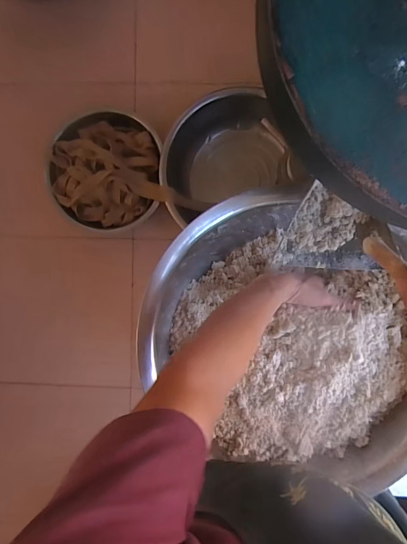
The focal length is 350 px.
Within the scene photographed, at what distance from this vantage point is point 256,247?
633mm

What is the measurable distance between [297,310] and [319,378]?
0.356 feet

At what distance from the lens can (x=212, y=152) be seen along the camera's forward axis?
1.24 m

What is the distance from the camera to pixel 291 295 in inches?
21.05

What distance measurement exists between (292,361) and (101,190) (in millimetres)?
962

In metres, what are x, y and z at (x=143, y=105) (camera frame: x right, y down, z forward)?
(-0.230, -0.639, 1.353)

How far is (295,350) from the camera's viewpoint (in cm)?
56.1

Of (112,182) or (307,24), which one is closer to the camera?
(307,24)

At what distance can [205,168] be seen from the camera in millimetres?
1261

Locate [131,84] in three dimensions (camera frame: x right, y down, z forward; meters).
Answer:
(-0.272, -0.706, 1.327)

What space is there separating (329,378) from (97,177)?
102.5 cm

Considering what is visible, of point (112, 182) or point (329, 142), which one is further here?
point (112, 182)

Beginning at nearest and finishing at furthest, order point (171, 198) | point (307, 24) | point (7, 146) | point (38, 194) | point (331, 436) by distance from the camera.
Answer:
point (307, 24)
point (331, 436)
point (171, 198)
point (7, 146)
point (38, 194)

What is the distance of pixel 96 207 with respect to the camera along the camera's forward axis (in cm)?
127.8

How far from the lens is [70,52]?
154.9 cm

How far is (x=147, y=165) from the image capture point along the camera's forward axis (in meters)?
1.24

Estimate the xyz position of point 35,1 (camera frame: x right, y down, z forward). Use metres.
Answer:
(-0.666, -1.071, 1.394)

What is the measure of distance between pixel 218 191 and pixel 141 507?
1142 millimetres

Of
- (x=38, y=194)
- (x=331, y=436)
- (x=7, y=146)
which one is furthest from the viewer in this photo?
(x=38, y=194)

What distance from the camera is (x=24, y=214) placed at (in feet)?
5.29

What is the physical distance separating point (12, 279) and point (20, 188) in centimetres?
46.6

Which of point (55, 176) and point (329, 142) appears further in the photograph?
point (55, 176)

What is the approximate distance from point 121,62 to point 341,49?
1.72 metres
